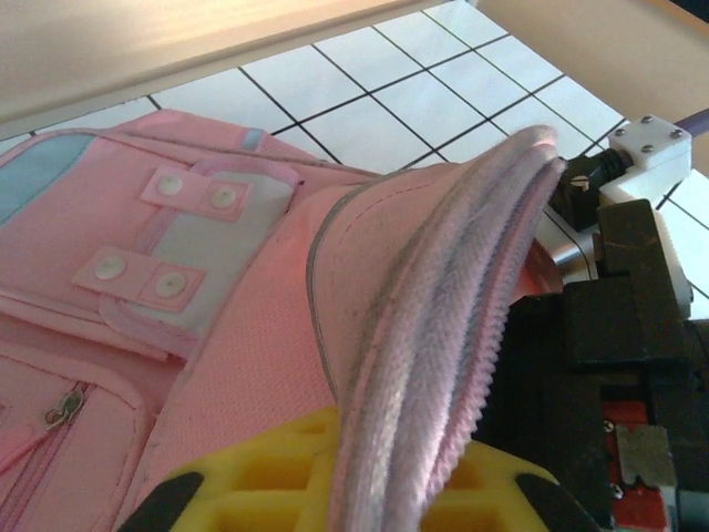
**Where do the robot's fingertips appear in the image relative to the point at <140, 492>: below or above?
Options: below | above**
above

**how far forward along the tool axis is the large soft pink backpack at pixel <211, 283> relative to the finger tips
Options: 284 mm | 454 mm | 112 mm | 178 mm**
178 mm

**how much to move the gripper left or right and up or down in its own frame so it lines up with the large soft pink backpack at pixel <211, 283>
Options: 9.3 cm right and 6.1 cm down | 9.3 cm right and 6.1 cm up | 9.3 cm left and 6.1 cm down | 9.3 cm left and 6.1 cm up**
9.3 cm left and 6.1 cm down

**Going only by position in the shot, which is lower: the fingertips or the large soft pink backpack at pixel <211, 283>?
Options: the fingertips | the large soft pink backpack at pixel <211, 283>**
the fingertips

